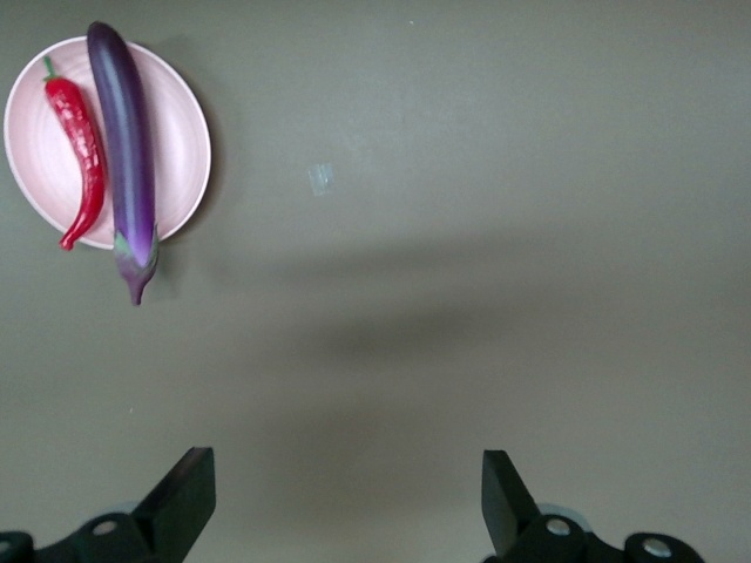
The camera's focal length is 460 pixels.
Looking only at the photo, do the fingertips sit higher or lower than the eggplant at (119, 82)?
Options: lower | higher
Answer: lower
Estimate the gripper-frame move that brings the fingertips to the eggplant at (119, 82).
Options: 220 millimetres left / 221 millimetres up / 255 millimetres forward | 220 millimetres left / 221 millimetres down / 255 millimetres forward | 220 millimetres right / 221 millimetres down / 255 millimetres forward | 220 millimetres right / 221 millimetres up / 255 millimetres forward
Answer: 220 millimetres left / 221 millimetres up / 255 millimetres forward
